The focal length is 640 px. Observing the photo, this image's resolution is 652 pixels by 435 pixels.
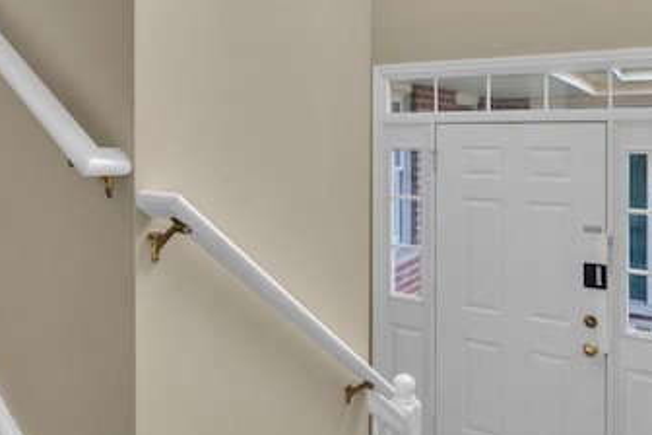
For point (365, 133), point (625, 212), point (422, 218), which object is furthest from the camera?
point (422, 218)

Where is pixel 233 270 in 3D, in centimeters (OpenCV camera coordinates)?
(-16, 9, 111)

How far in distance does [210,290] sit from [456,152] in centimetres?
237

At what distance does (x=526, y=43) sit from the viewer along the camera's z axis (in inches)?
119

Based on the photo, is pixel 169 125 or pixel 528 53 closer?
pixel 169 125

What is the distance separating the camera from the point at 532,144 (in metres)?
3.12

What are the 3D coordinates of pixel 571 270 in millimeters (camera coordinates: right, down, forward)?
(1168, 245, 3082)

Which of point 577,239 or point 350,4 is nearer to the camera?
point 350,4

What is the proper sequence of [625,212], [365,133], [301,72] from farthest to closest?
[625,212] → [365,133] → [301,72]

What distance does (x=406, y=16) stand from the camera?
334cm

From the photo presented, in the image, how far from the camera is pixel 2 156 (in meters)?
1.18

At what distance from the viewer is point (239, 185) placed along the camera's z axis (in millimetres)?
1247

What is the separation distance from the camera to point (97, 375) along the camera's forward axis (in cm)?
109

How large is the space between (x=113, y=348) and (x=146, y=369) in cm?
6

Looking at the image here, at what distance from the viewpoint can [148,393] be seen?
1.06 metres

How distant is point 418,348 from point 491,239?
0.75 metres

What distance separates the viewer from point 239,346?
127 centimetres

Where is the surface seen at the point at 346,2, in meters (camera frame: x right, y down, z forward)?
(0.05, -0.54, 1.54)

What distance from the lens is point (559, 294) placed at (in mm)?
3128

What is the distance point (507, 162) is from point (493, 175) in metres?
0.10

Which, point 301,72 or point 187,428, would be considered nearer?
point 187,428

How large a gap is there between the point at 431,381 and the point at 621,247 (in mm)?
1227

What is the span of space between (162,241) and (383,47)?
264cm
